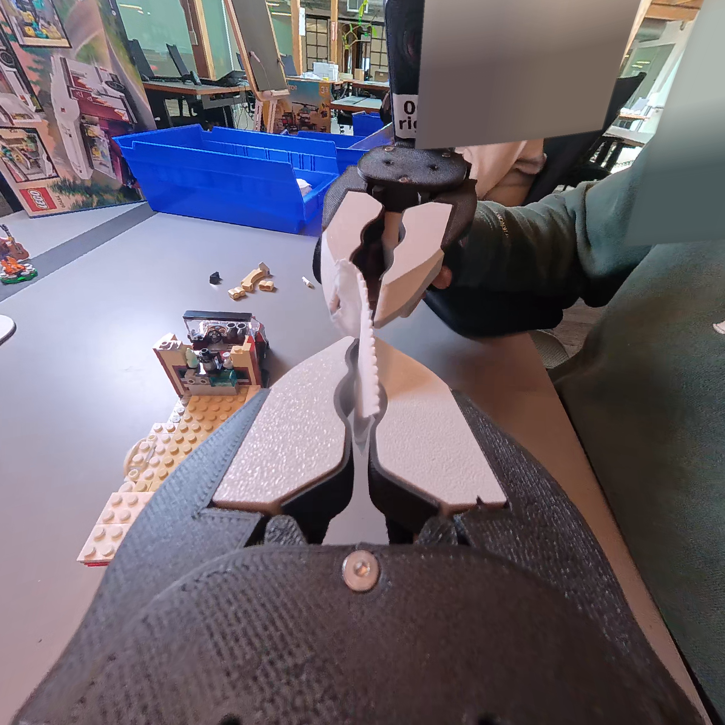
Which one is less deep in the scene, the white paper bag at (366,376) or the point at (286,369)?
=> white paper bag at (366,376)
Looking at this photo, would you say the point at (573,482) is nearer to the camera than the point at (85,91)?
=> yes
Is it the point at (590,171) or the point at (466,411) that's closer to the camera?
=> point at (466,411)
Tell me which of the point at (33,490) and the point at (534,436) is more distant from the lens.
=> point at (534,436)
